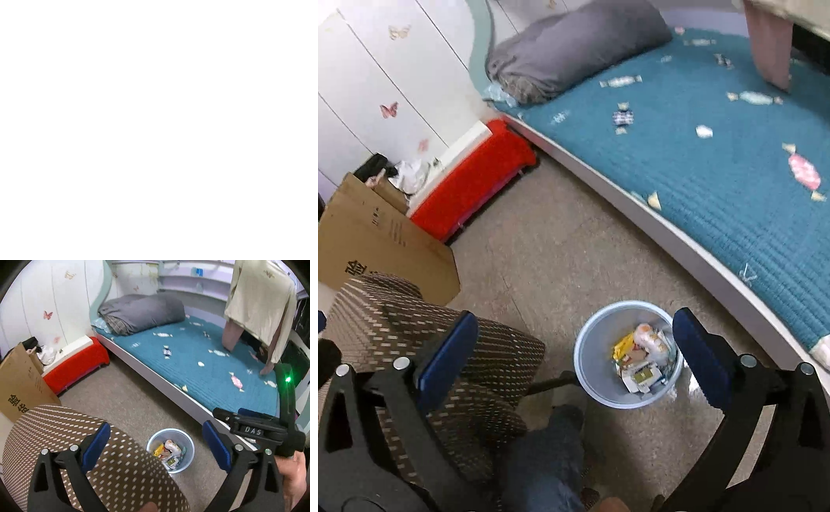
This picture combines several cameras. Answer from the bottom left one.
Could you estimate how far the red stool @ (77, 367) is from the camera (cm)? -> Roughly 106.5cm.
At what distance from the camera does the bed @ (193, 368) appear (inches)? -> About 26.7in from the camera.
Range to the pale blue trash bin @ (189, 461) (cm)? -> About 50.6cm.
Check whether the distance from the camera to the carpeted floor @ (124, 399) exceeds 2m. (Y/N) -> N
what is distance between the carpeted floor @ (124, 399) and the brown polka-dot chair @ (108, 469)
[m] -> About 0.963m apart.
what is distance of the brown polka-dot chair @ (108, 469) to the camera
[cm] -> Depth: 12.9cm.
